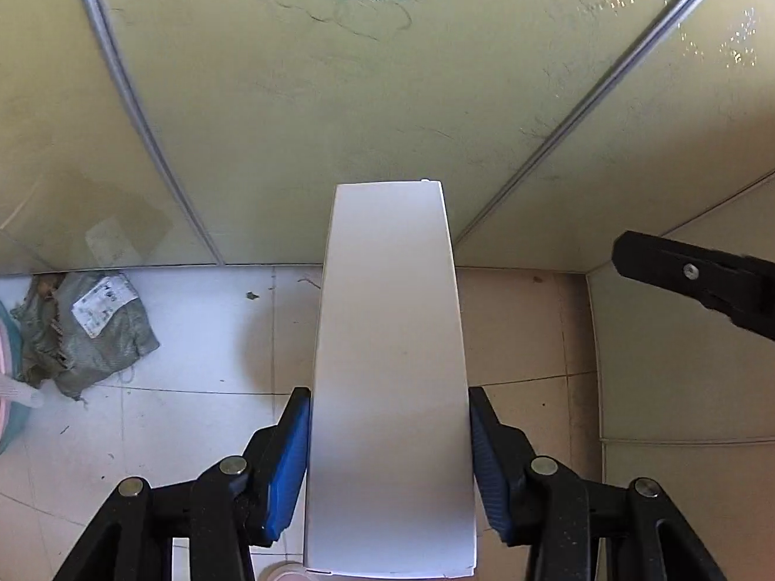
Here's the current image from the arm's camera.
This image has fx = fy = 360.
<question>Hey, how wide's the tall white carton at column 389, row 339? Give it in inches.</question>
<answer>~2 inches</answer>
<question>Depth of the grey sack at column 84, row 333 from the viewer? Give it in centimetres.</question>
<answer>~42 centimetres</answer>
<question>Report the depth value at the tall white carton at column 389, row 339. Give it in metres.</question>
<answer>~0.12 metres</answer>
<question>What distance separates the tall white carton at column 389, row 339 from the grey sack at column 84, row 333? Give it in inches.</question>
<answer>~23 inches</answer>
